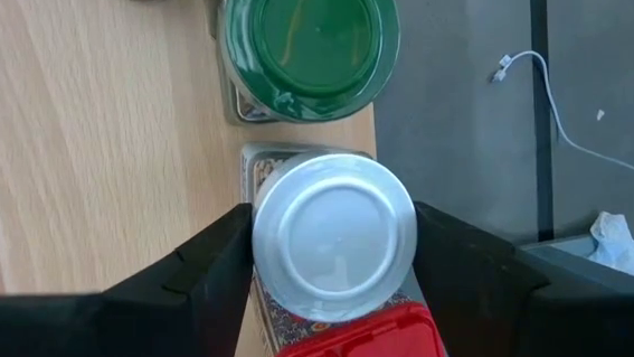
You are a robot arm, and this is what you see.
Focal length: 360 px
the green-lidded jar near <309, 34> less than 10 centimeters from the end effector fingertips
Yes
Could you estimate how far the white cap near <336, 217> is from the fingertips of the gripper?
1.8 centimeters
